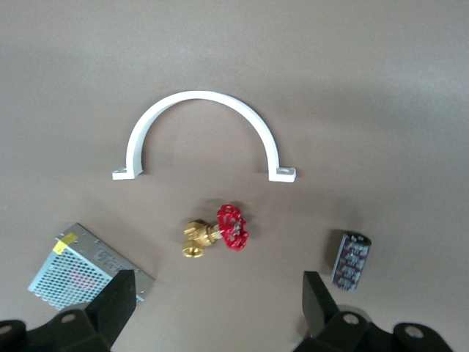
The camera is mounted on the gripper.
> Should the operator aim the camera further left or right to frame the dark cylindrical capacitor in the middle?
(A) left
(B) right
(B)
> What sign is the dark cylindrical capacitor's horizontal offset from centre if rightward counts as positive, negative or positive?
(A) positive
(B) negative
(A)
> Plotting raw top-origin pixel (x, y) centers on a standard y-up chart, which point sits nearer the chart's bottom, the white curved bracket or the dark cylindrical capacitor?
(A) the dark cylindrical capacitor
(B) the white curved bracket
(B)
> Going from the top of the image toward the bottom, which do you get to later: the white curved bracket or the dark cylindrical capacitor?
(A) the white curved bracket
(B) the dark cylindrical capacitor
(B)
